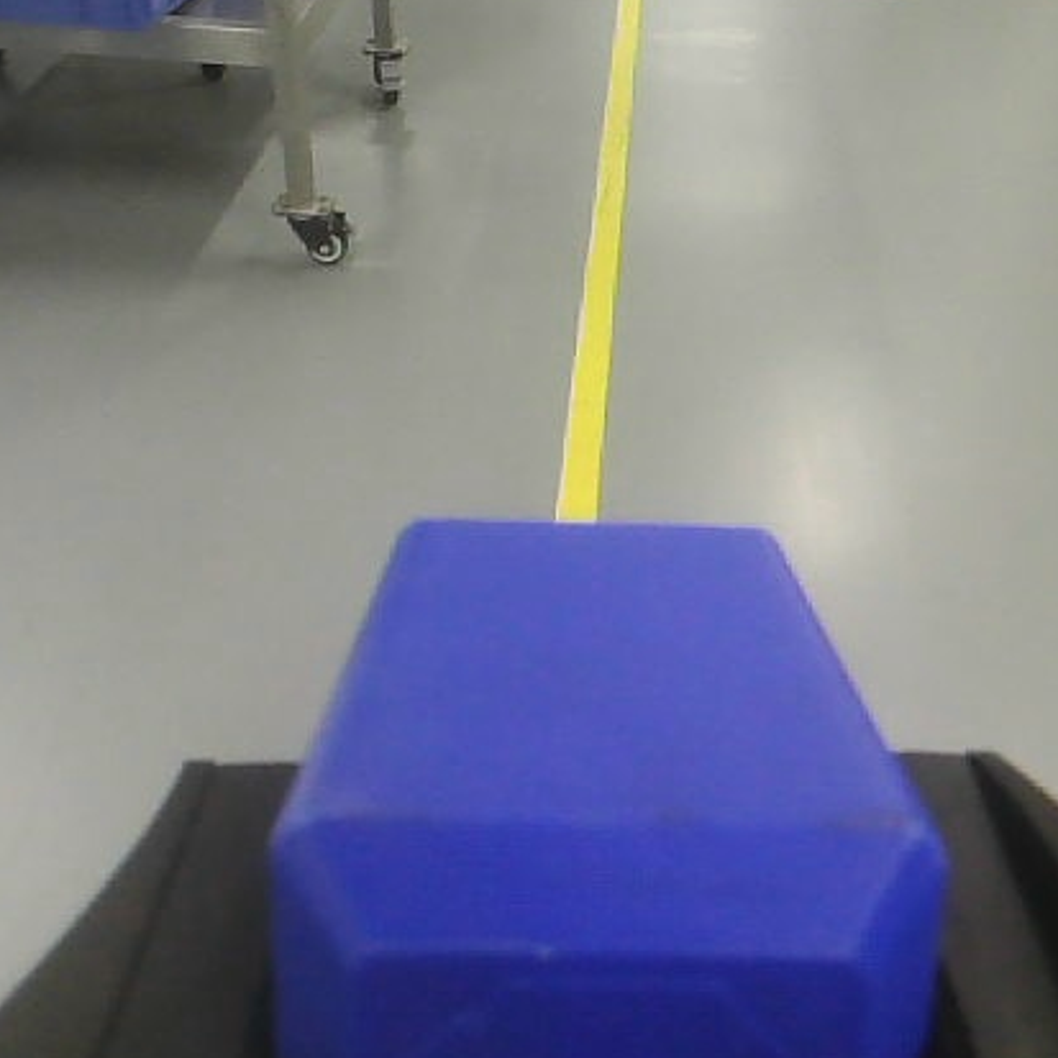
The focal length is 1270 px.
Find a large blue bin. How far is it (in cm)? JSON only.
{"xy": [610, 859], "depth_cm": 7.6}
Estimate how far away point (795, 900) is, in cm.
7.3
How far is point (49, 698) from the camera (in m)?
1.323
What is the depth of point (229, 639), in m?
1.414
